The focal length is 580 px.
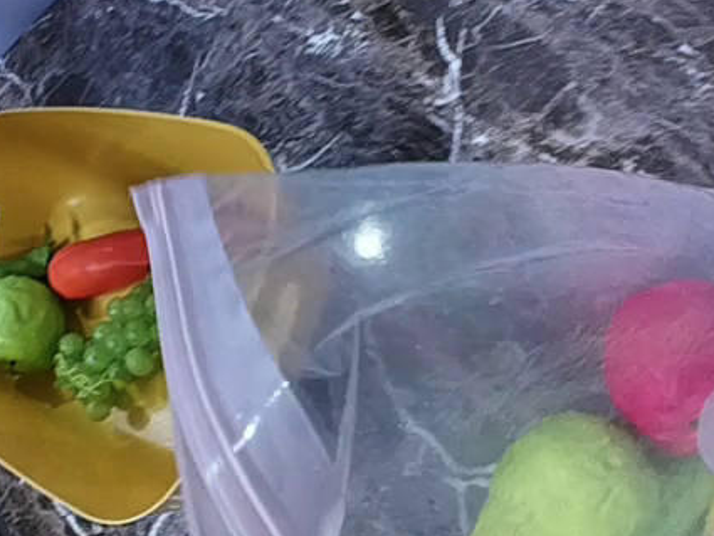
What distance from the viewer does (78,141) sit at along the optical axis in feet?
1.232

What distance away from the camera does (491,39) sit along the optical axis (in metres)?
0.384

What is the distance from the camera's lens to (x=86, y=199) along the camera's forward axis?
1.448 ft

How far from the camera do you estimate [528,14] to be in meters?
0.382

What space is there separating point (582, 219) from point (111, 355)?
30.7 centimetres

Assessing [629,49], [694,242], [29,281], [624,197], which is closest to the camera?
[694,242]

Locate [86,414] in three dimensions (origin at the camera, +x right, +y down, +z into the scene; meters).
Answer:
(-0.197, 0.108, 0.380)

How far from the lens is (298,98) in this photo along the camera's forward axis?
0.420 meters

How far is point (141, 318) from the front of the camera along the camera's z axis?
14.09 inches

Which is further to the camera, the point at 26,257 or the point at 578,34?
the point at 26,257

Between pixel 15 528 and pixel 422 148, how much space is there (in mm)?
433

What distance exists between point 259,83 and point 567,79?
0.234m

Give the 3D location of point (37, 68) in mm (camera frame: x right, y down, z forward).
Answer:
(-364, -234, 565)

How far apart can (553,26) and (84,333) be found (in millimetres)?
417

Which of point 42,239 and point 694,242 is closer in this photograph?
point 694,242

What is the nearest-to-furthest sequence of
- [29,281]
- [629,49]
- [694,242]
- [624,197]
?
[694,242]
[624,197]
[629,49]
[29,281]

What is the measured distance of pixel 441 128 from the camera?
375mm

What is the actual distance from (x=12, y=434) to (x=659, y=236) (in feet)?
1.344

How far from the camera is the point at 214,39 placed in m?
0.473

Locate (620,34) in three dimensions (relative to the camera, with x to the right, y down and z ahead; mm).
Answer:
(187, -163, 354)

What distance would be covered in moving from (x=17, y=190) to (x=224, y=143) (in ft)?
0.788

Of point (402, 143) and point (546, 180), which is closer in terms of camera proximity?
point (546, 180)

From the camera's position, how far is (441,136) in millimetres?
372
